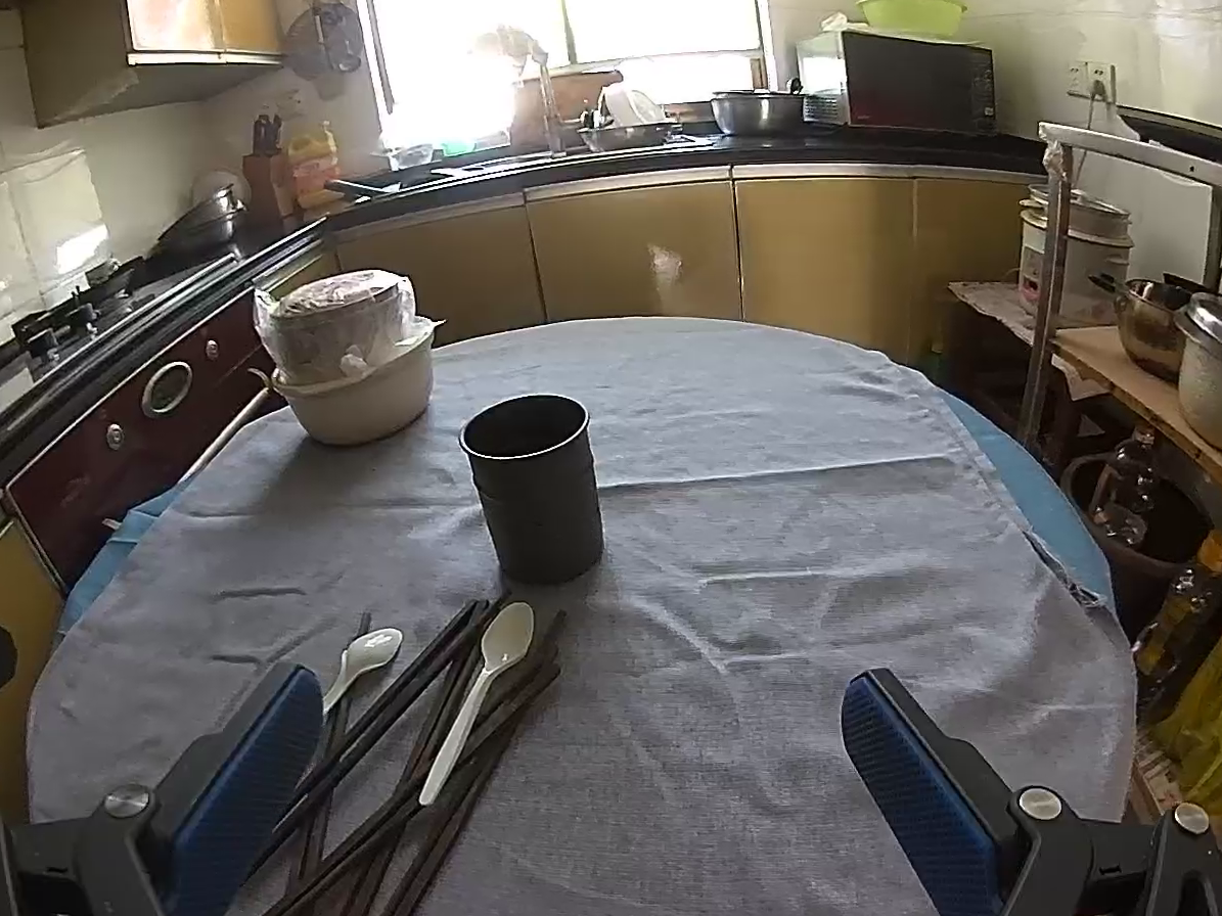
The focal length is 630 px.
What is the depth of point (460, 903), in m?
0.237
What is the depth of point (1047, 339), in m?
0.685
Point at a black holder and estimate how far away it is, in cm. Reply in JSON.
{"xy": [536, 489], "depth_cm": 36.8}
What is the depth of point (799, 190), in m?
1.139
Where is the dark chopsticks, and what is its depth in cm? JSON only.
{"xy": [403, 775], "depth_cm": 29.7}
